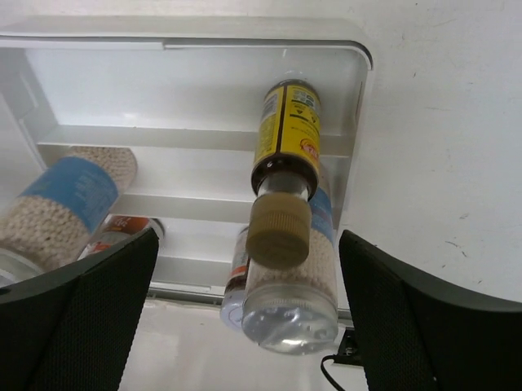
1. Tell me whether the blue jar at [298, 301] sits left of the fingers.
(A) Yes (B) No
B
2. The blue jar at [298, 301] is how far from the camera?
(A) 17.4 centimeters (B) 7.2 centimeters (C) 11.2 centimeters (D) 4.6 centimeters
A
